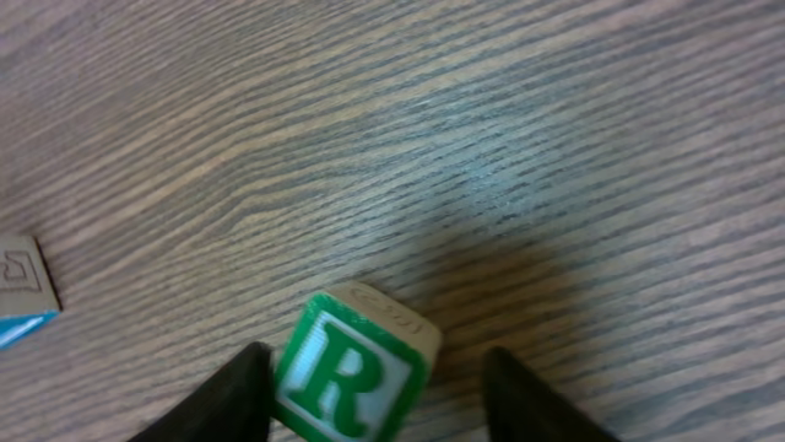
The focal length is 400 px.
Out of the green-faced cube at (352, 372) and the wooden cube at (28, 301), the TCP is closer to the green-faced cube.
